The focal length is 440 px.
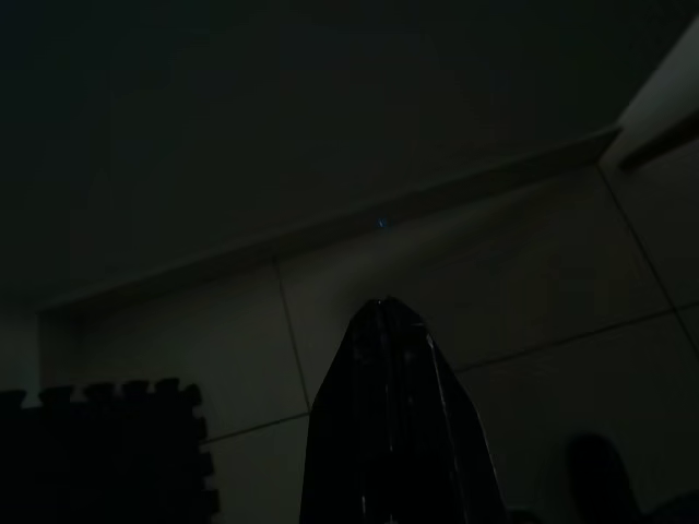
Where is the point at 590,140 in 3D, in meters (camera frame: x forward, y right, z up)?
(0.722, 0.405, 0.209)

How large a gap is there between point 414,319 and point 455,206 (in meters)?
0.769

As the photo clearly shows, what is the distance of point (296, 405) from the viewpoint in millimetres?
743

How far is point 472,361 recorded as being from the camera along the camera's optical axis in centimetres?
72.7

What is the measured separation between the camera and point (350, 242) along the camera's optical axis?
82.3 centimetres

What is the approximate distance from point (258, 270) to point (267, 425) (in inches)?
11.01

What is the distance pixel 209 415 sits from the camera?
764 millimetres

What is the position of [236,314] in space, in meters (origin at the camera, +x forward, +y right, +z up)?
(0.813, -0.208, -0.094)

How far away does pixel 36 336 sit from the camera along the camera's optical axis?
2.570ft

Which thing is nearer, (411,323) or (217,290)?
(411,323)

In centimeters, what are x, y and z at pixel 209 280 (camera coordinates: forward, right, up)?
(83.7, -26.7, -3.0)

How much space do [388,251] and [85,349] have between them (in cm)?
61.9

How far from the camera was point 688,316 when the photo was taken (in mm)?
667

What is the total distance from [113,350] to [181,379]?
162 mm

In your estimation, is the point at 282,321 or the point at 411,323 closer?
the point at 411,323

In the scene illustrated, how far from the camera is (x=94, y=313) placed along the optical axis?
0.852 metres

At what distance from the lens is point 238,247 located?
2.520ft

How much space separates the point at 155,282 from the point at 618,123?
83.9 cm

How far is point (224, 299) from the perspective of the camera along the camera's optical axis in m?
0.826

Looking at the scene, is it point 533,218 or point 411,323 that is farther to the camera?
point 533,218

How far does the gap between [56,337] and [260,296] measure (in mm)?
393
